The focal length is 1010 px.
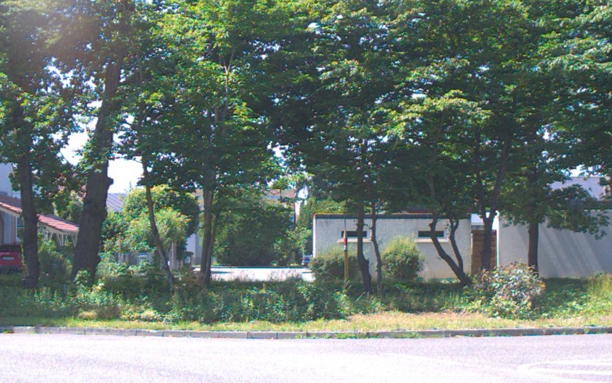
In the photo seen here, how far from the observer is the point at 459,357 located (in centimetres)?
1367

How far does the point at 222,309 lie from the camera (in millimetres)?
18671

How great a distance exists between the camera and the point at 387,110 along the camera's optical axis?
2098cm

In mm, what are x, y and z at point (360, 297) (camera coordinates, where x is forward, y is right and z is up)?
(23707, 1278, -2366)

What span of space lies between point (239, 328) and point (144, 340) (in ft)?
6.57

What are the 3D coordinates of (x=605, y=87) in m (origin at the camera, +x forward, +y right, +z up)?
(24.83, 7.18, 2.37)

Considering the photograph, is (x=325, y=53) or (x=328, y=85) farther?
(x=325, y=53)

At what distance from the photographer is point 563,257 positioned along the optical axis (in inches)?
1488

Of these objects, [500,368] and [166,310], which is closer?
[500,368]

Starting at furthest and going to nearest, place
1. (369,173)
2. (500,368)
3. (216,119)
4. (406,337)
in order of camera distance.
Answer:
(216,119) → (369,173) → (406,337) → (500,368)

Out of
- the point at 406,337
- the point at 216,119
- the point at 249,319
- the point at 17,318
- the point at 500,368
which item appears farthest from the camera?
the point at 216,119

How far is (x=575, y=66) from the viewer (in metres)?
22.5

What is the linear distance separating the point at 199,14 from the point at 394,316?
692 cm

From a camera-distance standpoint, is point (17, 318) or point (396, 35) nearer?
point (17, 318)

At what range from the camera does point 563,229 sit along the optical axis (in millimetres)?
34889

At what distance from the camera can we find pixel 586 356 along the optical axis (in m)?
13.8

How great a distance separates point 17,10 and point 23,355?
8.02 meters

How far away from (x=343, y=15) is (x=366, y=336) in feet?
23.3

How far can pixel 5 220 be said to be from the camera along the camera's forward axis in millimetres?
47866

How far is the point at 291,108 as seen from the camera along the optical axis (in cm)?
2639

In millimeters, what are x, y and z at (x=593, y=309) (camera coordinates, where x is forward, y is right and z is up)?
(20022, 5616, -2209)

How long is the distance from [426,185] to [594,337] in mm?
9728

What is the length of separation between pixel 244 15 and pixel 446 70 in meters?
5.36
